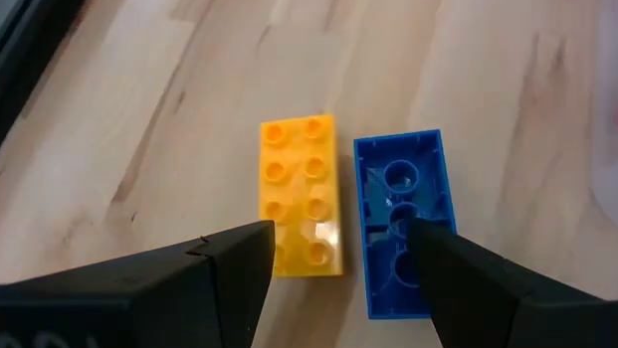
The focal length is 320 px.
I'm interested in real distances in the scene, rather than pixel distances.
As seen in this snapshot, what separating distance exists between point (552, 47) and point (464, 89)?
1.65 inches

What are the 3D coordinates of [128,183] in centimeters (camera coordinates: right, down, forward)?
(-9.4, 0.5, 16.8)

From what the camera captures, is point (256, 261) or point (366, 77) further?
point (366, 77)

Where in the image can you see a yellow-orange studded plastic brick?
[301,195]

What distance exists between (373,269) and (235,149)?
89mm

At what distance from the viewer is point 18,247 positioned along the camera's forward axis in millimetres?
172

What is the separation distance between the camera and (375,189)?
4.72 inches

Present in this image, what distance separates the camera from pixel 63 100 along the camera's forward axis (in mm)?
196

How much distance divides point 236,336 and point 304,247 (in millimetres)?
50

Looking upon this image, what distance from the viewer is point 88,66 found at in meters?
0.199

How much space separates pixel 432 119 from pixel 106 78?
0.186 m

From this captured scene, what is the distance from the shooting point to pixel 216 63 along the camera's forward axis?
0.178m

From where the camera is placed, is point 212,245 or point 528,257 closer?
point 212,245

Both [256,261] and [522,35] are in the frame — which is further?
[522,35]

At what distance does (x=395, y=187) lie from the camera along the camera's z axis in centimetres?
12.0

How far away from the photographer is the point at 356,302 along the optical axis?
0.420 feet

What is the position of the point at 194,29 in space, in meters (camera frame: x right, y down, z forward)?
(-0.067, -0.084, 0.188)

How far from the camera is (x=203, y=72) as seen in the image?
0.585ft

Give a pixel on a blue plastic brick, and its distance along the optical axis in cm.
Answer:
[400,224], 11.4 cm
